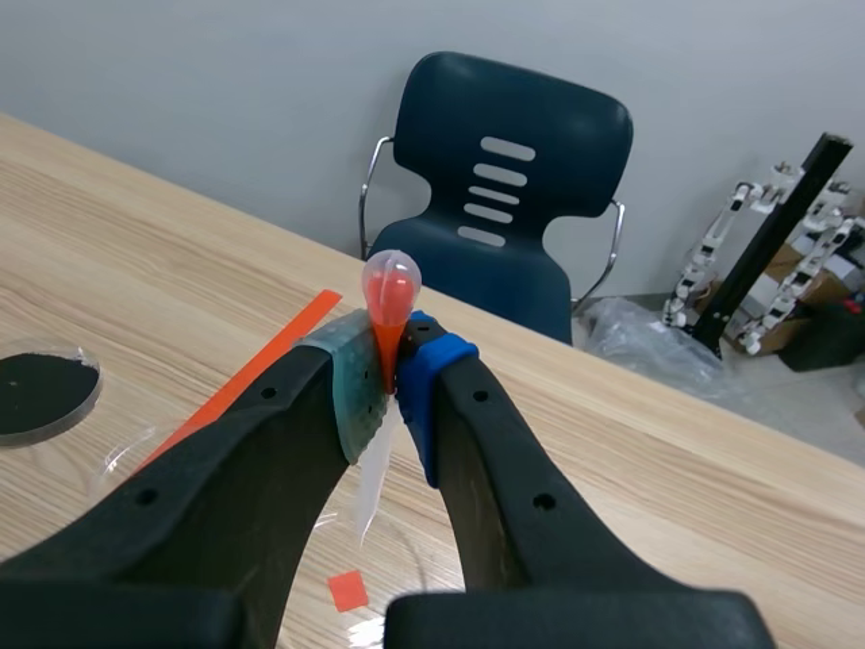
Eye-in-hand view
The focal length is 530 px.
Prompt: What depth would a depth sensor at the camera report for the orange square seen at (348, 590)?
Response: ~0.309 m.

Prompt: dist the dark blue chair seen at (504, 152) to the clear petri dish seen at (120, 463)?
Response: ~0.887 m.

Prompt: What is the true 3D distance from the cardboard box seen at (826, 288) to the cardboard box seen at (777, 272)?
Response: ~0.226 m.

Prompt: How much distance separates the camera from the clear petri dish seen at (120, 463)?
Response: ~0.337 m.

